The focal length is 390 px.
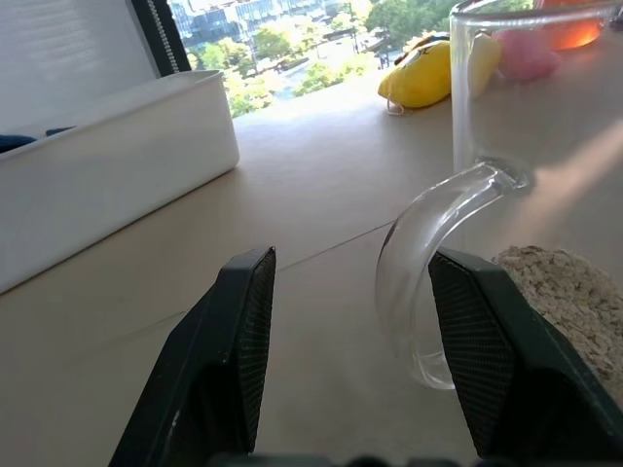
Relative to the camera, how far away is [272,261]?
108 mm

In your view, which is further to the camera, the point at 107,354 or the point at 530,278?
the point at 107,354

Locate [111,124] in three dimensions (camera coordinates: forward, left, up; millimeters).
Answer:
(258, 136, 76)

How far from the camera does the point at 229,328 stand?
6.5 cm

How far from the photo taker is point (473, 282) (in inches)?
2.96

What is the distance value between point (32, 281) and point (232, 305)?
0.25m

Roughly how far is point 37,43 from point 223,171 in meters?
0.38

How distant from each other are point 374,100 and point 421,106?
2.67 inches

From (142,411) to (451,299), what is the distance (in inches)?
2.55

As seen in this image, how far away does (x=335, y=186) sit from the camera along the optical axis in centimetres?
27.0

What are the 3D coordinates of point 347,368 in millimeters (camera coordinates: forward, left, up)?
(128, -11, -43)

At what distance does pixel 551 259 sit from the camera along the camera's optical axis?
12.9 centimetres

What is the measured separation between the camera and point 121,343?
178 millimetres

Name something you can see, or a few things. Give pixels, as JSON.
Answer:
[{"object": "clear handle", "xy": [428, 243]}]

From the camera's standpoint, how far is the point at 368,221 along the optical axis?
8.64 inches

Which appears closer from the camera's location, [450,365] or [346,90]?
[450,365]

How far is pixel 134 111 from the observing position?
0.27m

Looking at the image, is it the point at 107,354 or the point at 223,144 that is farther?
the point at 223,144
